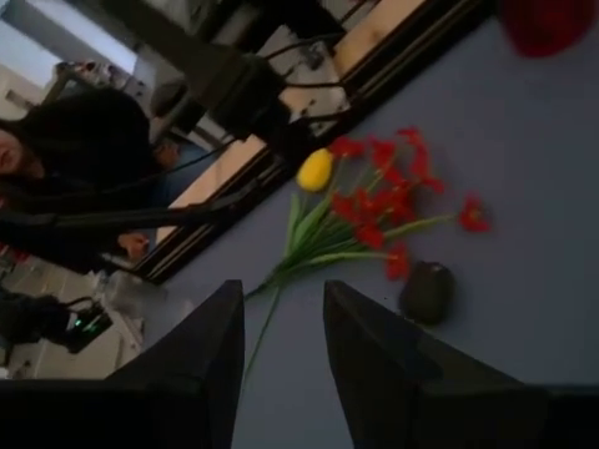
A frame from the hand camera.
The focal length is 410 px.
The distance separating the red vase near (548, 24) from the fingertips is 0.333 m.
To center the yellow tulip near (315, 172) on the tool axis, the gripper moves 0.062 m right and 0.045 m down.
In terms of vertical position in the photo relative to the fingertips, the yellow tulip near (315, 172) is further up.
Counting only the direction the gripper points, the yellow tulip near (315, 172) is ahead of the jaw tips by 0.339 m.
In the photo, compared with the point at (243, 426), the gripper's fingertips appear higher.
